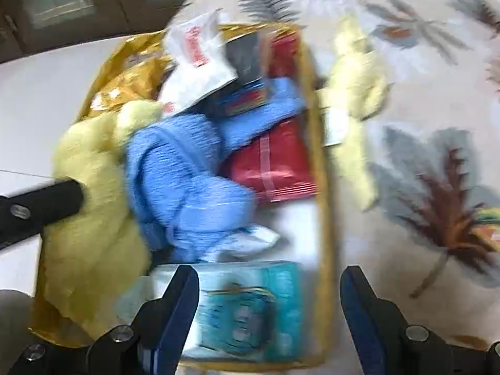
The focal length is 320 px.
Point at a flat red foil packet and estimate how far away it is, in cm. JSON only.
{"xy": [273, 165], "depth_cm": 21.2}
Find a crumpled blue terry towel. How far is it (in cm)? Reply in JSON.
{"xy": [185, 186], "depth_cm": 17.9}
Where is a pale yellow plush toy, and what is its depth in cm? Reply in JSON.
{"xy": [354, 88], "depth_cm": 23.8}
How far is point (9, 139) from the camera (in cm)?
95.8
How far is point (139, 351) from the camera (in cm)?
7.1
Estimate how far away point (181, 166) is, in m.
0.181
